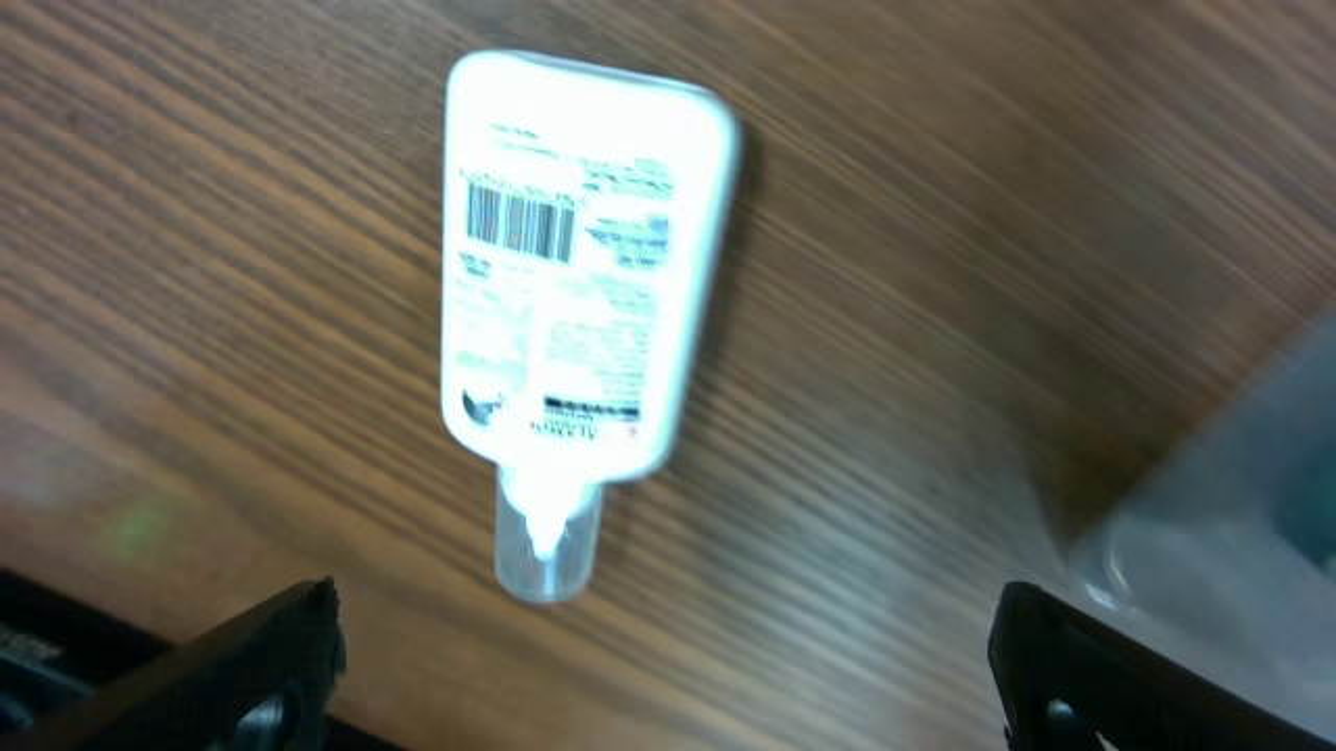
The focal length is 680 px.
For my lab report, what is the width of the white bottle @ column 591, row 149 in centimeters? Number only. 6.0
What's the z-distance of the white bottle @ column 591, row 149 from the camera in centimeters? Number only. 13.4
